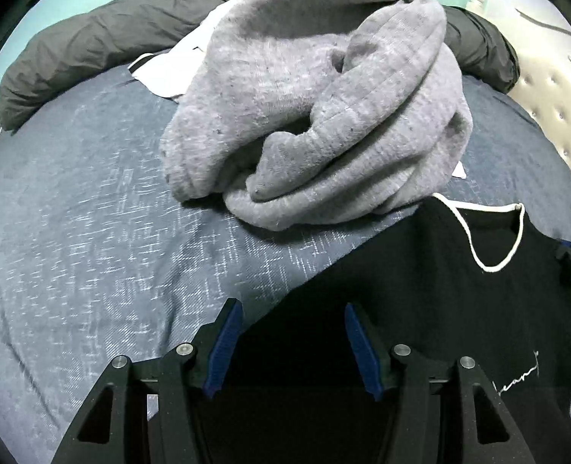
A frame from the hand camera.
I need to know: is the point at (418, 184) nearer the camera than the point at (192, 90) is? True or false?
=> False.
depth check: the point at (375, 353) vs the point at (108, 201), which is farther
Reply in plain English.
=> The point at (108, 201) is the farther one.
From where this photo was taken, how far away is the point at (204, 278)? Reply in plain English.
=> About 13.1 cm.
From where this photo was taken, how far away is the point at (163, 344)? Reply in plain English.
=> Somewhere near 10.9 cm.
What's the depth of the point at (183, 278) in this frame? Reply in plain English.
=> It's about 13.0 cm away.
